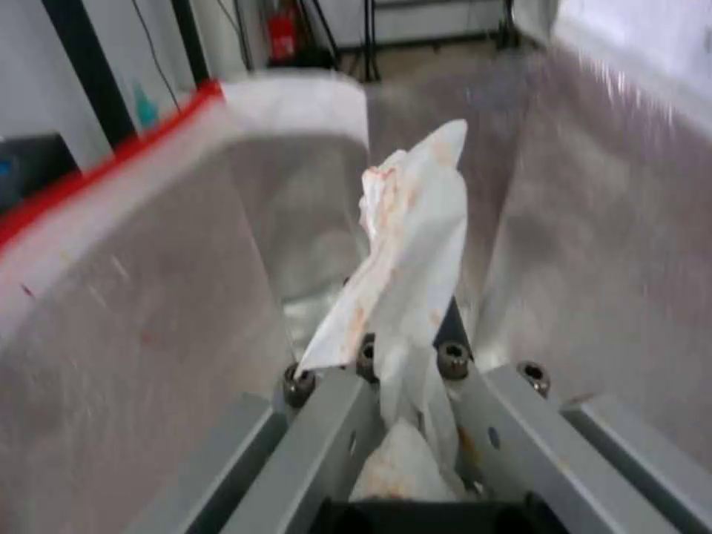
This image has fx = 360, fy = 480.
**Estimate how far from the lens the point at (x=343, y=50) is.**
2753 millimetres

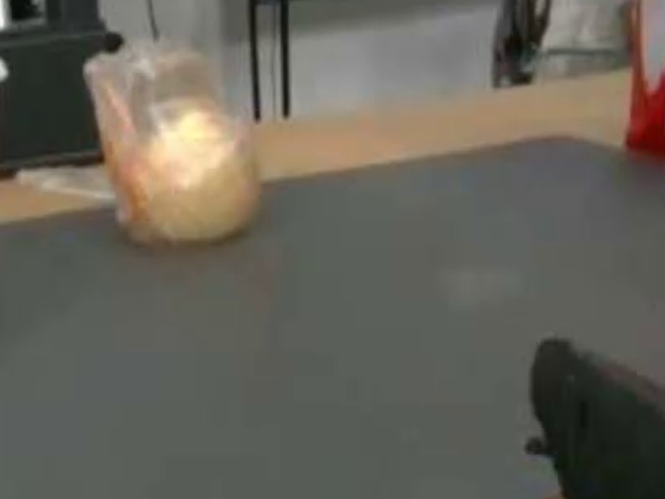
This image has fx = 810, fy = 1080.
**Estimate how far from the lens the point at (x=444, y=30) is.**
3523 millimetres

